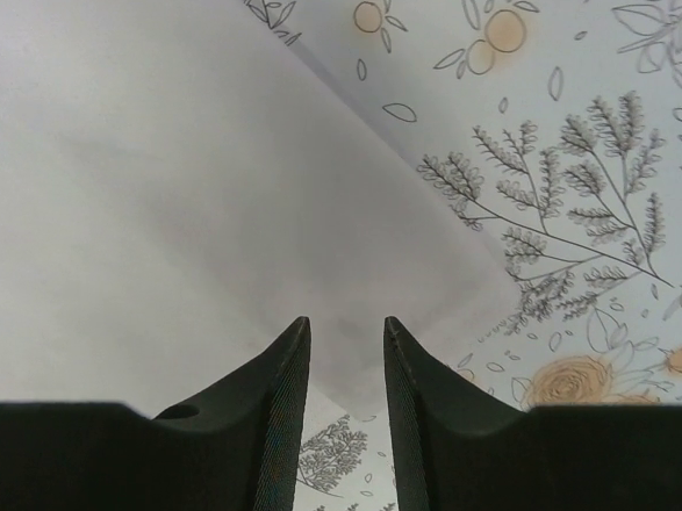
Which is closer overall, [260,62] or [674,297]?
[260,62]

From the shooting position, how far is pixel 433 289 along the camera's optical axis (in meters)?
0.180

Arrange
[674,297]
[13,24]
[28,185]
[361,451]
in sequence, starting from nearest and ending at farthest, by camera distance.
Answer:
[13,24]
[28,185]
[674,297]
[361,451]

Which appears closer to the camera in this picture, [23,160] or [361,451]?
[23,160]

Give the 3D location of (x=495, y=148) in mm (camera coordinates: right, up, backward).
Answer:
(53, 37, -155)

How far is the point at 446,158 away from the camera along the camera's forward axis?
15.6 centimetres

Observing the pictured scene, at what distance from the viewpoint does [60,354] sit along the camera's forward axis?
18.5 centimetres

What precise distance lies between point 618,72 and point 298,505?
0.240 meters

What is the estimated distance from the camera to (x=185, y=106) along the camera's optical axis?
145 millimetres

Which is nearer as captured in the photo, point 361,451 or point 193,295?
point 193,295

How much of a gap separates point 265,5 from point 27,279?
5.11 inches

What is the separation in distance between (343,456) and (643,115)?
191 millimetres

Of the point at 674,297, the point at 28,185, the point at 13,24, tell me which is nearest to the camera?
the point at 13,24

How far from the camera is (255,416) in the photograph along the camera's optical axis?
0.071m

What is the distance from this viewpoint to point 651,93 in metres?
0.149

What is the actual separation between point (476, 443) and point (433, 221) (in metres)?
0.130

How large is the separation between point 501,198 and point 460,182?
1.7 centimetres

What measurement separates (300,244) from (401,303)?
47 millimetres

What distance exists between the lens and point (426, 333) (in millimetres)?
190

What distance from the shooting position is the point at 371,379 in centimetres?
19.9

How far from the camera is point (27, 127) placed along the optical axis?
146 mm

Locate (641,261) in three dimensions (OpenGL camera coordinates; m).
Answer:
(0.120, -0.003, -0.179)

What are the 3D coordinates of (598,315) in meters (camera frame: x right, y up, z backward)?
(0.109, -0.025, -0.189)
